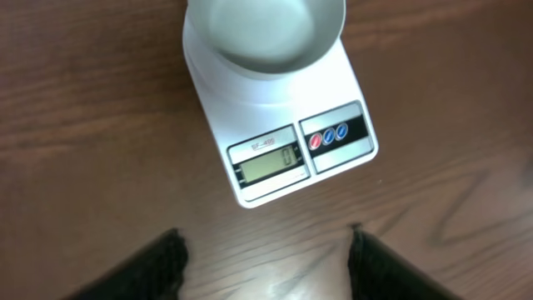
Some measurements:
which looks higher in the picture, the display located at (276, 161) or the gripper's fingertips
The display located at (276, 161) is higher in the picture.
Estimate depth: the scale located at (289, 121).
Depth: 25.8cm.
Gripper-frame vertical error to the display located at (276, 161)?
It's 5.0cm down.
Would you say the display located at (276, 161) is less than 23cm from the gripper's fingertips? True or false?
True.
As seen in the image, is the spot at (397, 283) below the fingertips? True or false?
True.
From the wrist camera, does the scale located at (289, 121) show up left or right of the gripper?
Should be right.
